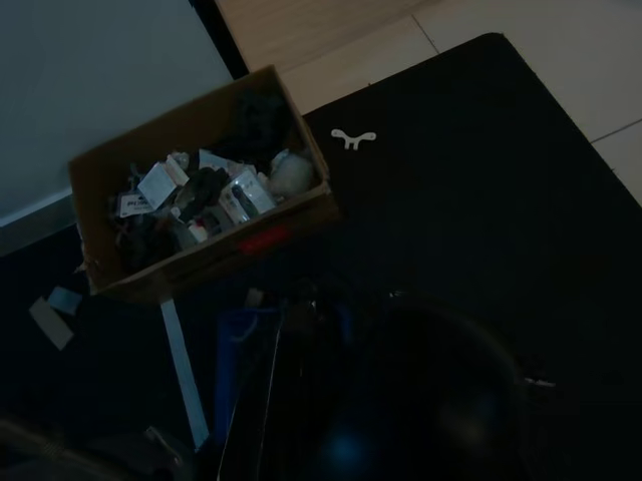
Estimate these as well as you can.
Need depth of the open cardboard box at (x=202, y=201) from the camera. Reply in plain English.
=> The camera is 83.1 centimeters from the open cardboard box at (x=202, y=201).
